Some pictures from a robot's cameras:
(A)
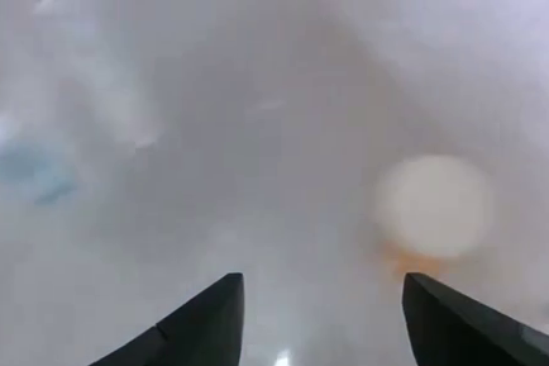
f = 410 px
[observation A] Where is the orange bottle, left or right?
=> Right
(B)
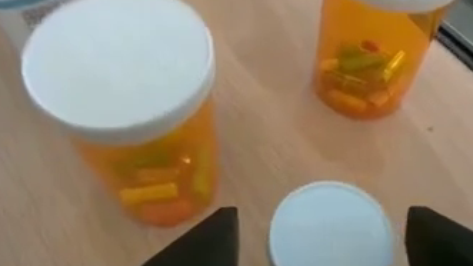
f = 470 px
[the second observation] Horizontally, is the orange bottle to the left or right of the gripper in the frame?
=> Left
